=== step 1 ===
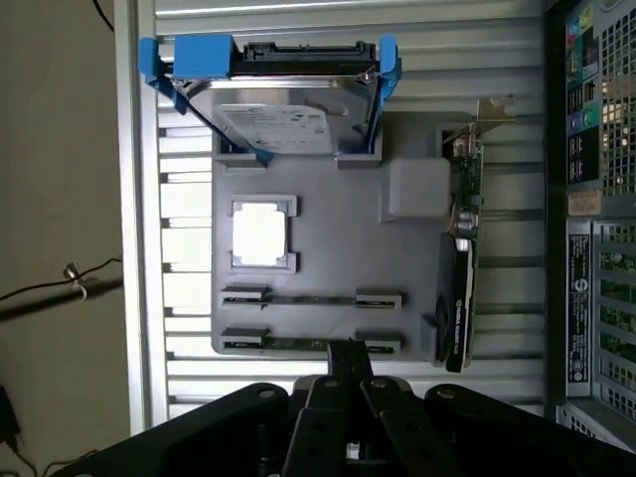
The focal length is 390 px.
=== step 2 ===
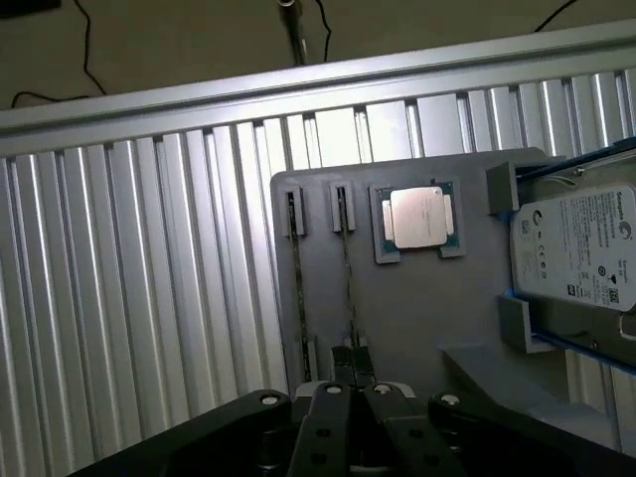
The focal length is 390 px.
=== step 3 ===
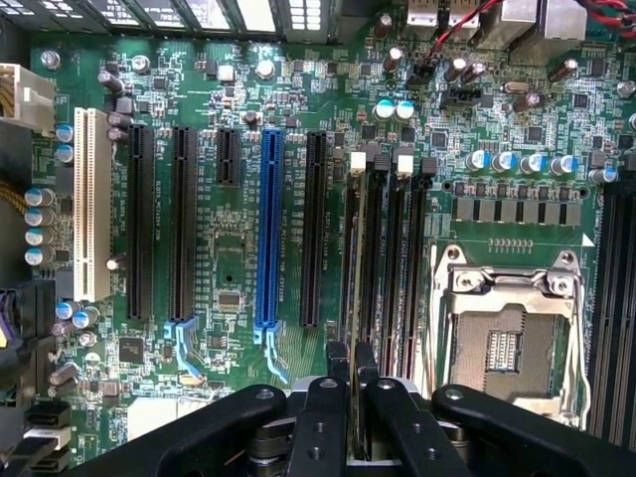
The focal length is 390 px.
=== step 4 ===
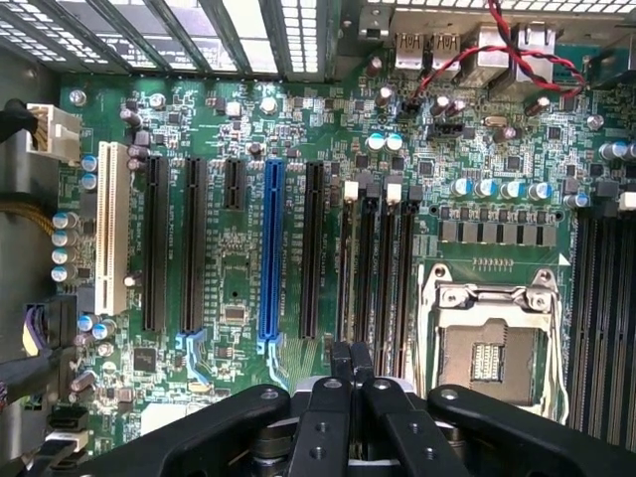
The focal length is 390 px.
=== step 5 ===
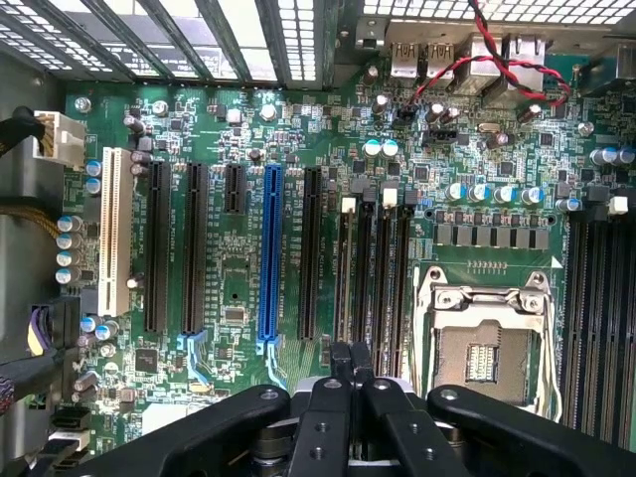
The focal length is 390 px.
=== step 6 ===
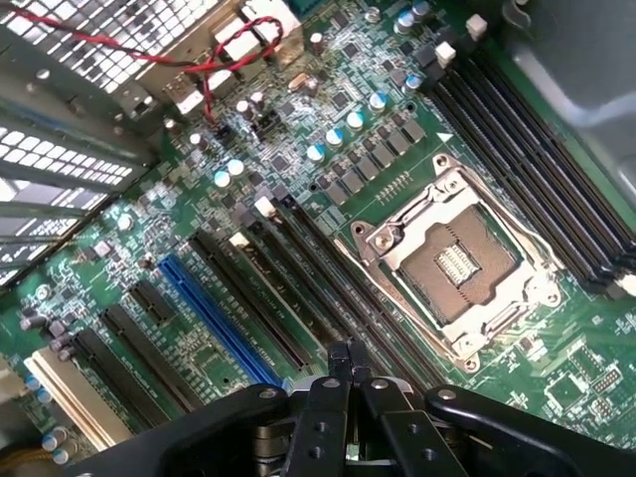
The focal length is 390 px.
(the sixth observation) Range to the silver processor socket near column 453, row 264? Its depth is about 20.5 cm.
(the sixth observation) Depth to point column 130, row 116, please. I'd estimate 18.0 cm.
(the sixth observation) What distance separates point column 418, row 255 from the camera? About 20.3 cm.
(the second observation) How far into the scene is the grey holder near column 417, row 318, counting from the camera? Roughly 29.0 cm.
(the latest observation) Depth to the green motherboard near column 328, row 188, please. I'd say 19.9 cm.
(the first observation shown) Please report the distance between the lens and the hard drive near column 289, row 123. Estimated at 23.9 cm.
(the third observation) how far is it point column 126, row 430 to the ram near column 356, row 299 Estimated: 13.2 cm.
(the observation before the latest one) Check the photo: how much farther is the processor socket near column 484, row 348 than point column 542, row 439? By about 12.7 cm.
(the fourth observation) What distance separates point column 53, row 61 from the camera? Roughly 18.9 cm.
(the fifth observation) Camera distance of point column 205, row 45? I'd estimate 16.6 cm.
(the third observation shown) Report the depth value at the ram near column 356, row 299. Around 18.2 cm.
